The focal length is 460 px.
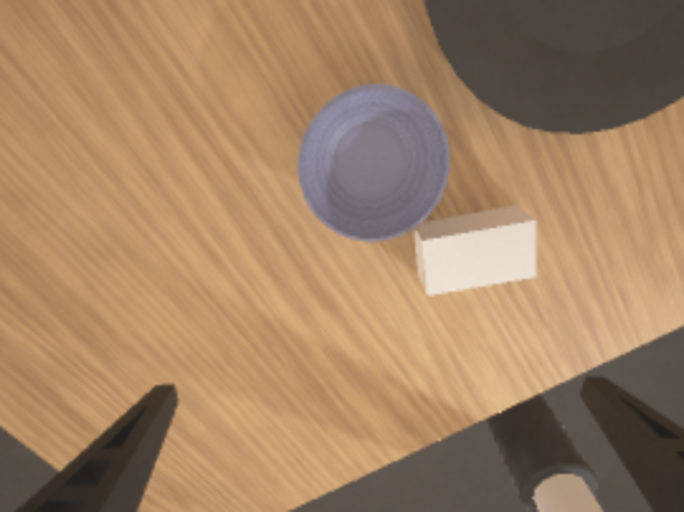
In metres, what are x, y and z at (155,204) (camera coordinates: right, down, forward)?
(-0.164, -0.041, 0.411)

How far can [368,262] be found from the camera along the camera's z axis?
436mm

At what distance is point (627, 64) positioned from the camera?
1.244 feet

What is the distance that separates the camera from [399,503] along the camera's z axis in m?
1.61

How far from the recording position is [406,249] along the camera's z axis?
0.43 m

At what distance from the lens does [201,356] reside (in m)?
0.47

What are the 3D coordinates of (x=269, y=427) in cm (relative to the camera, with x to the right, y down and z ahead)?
(-8.3, 19.7, 50.1)

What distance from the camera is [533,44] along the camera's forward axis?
0.38 m

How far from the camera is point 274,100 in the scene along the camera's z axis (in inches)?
15.22

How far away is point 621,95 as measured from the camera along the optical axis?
0.38 m

